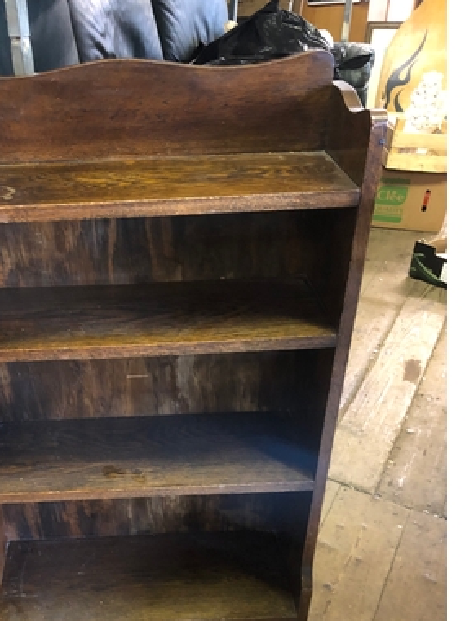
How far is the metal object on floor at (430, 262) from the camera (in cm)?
271.8
